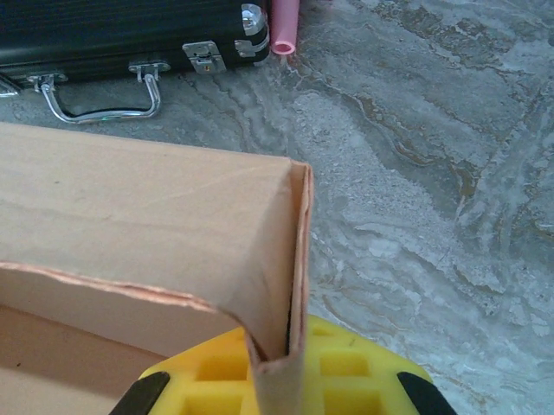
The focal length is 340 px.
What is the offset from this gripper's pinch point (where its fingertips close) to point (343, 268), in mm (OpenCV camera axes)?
(51, 13, 177)

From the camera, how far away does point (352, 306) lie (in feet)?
0.869

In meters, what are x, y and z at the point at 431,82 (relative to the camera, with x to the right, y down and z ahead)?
(0.132, -0.108, 0.289)

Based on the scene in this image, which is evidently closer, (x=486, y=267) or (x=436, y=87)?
(x=486, y=267)

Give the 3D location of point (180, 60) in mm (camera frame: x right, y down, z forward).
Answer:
(-82, -124, 281)

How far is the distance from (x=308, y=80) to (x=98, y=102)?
19.9 cm

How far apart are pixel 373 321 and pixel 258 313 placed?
22.2 cm

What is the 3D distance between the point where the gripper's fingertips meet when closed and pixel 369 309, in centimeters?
18.9

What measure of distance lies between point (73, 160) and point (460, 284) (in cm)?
26.9

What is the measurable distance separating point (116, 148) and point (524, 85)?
325 mm

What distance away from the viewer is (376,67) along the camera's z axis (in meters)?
0.296

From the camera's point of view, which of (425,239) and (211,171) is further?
(425,239)

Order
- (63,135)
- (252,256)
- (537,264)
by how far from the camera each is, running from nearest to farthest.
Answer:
1. (252,256)
2. (63,135)
3. (537,264)

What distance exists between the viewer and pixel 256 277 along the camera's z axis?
0.066 m

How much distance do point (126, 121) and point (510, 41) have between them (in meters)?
0.347

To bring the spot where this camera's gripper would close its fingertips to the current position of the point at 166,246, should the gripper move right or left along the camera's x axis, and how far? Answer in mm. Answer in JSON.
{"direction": "left", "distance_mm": 23}

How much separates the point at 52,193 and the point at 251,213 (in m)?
0.047

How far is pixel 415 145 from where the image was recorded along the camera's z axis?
0.281 meters

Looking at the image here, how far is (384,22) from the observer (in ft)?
0.994

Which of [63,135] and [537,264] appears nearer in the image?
[63,135]

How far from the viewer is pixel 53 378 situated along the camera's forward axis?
141 mm

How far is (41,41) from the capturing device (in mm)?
264

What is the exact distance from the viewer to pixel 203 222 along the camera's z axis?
0.233ft

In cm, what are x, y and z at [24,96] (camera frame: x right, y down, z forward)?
(-24.9, -11.0, 32.8)

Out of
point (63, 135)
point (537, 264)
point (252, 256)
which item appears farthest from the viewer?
point (537, 264)

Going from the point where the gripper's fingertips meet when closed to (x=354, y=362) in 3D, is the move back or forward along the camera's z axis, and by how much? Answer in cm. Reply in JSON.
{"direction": "back", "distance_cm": 2.3}

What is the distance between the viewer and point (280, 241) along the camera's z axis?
79mm
